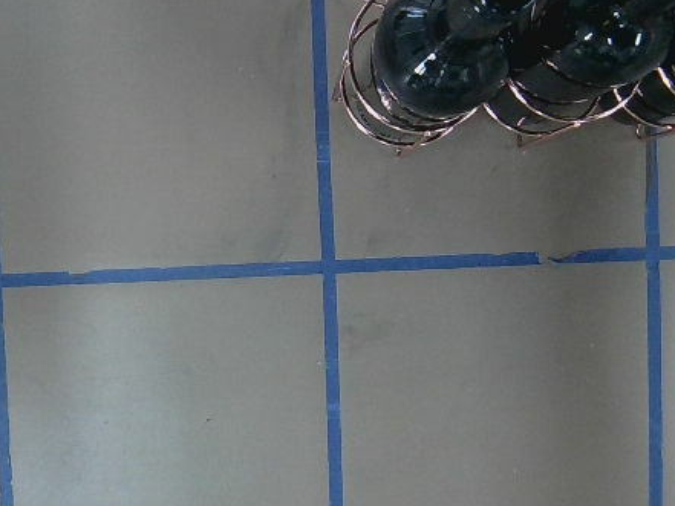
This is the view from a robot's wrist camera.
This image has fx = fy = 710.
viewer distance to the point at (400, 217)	521mm.
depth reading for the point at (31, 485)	507mm.
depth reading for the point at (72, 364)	508mm.
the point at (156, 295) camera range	511mm.
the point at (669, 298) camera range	532mm.
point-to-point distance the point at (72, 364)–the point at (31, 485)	96mm.
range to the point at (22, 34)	505mm.
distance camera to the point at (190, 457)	513mm.
